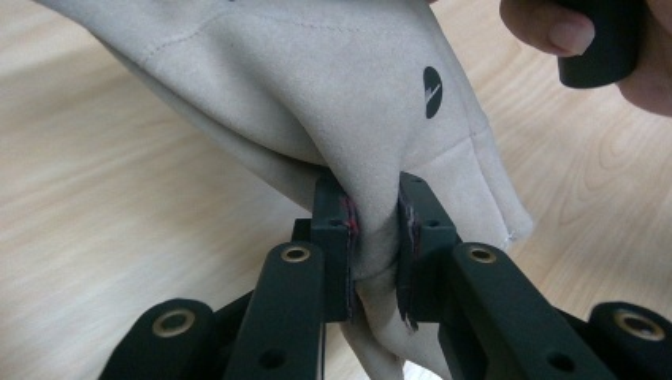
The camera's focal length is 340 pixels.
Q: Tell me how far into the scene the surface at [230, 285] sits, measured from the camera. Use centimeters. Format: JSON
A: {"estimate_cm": 17.3}
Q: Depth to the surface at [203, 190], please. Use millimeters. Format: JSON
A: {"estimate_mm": 196}
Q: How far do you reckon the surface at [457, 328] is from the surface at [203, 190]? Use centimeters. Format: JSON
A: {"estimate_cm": 16.3}
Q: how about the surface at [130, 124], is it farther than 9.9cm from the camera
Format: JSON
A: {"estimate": true}
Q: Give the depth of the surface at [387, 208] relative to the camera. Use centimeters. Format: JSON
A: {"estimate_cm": 9.3}
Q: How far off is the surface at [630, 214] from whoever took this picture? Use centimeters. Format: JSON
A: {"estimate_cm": 24.0}
